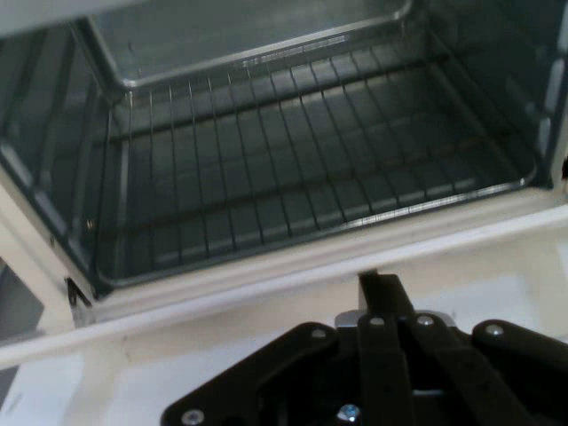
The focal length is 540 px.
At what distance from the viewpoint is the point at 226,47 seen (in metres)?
0.638

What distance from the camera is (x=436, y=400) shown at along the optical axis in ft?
0.365

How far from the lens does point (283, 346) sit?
130 mm

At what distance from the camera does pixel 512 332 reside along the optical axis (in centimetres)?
13.4

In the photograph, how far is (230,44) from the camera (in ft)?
2.088

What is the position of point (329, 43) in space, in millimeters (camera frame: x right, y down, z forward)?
(53, -200, 639)

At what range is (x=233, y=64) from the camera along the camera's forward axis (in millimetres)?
647

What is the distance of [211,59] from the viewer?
25.38 inches

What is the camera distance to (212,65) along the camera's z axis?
647 mm

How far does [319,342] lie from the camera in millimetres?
132
